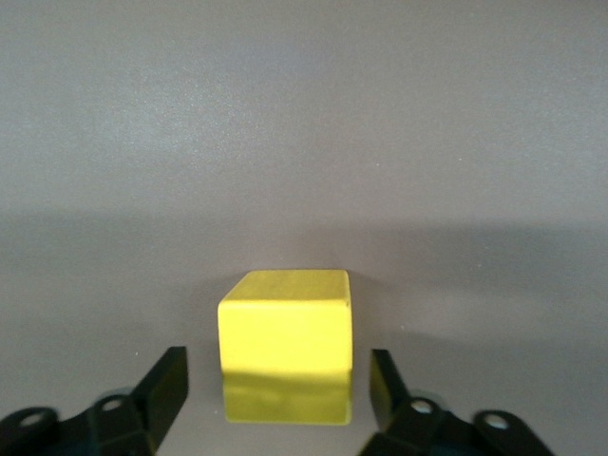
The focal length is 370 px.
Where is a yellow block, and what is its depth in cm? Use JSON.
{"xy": [286, 344], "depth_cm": 13.6}
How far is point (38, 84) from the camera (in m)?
0.18
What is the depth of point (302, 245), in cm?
18.0
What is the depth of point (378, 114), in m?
0.17
